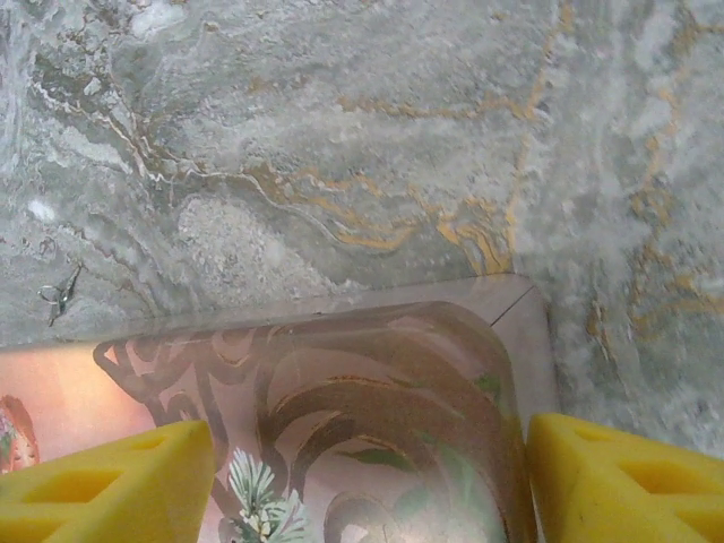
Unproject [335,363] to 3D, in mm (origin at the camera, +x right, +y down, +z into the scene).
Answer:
(-6, 19, 90)

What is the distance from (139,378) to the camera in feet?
0.388

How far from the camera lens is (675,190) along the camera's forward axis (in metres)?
0.125

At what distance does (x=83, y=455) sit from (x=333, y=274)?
11.9cm

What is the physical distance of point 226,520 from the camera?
106mm

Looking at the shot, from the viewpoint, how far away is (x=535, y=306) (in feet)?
0.435

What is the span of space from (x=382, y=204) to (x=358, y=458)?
0.105 metres

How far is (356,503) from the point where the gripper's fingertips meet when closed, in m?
0.013

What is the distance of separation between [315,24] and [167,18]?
3.53 inches

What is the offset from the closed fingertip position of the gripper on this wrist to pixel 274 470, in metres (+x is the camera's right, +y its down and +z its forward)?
(-0.021, 0.009, 0.004)

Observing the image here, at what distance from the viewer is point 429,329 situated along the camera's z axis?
0.275 ft

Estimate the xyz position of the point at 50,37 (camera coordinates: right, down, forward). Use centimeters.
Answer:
(-18.9, -14.2, 26.5)

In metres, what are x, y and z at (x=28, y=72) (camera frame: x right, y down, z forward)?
(-0.214, -0.127, 0.280)

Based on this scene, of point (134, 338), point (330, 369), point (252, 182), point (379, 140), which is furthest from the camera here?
point (252, 182)

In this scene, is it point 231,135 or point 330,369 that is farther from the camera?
point 231,135

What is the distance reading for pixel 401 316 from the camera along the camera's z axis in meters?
0.088

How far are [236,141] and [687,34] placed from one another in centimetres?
16.8

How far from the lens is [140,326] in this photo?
246 millimetres

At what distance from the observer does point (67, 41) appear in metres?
0.257

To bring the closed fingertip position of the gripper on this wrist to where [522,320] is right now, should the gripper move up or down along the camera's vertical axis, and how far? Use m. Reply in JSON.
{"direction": "up", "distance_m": 0.023}

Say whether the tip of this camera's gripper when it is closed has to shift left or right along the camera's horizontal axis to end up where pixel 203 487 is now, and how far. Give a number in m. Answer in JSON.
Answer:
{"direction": "left", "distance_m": 0.034}

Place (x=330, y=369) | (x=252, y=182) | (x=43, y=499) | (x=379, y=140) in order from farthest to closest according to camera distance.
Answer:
(x=252, y=182) > (x=379, y=140) > (x=330, y=369) > (x=43, y=499)

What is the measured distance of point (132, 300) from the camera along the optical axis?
255mm

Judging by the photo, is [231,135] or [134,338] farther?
[231,135]

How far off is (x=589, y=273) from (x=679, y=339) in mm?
31

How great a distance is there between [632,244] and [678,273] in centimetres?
1.4

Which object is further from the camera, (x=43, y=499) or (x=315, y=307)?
(x=315, y=307)
